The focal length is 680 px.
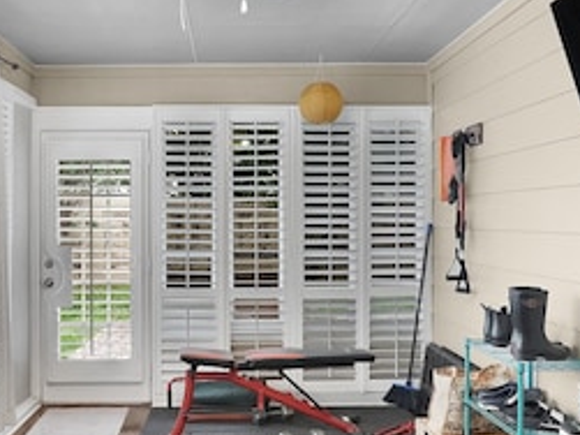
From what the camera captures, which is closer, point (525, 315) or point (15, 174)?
point (525, 315)

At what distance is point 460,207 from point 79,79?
9.52ft

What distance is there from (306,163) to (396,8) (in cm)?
147

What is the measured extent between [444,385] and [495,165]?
1.31m

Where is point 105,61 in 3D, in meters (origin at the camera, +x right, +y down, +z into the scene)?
(-1.36, -1.14, 4.90)

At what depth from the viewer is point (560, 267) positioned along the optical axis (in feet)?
10.7

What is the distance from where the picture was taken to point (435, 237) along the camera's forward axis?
16.6ft

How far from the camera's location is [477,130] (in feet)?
13.8

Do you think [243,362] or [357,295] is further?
[357,295]

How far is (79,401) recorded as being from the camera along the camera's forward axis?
16.4 ft

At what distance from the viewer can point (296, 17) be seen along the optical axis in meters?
3.97

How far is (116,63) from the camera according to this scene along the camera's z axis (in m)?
4.98

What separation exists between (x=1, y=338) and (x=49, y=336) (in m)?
1.18

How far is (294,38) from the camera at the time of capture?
4.43m

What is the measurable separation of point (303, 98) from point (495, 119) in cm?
127

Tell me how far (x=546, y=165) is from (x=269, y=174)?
2.14 meters

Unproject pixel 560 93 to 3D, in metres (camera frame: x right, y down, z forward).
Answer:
(1.23, -0.57, 3.23)

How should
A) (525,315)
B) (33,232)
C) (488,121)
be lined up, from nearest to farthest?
(525,315)
(488,121)
(33,232)

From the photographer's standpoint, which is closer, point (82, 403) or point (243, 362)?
point (243, 362)

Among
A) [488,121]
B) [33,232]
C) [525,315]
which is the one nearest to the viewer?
[525,315]

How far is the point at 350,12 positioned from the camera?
12.9ft

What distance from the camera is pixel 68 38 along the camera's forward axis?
426cm

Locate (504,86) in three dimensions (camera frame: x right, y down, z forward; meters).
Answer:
(1.17, -0.72, 3.84)
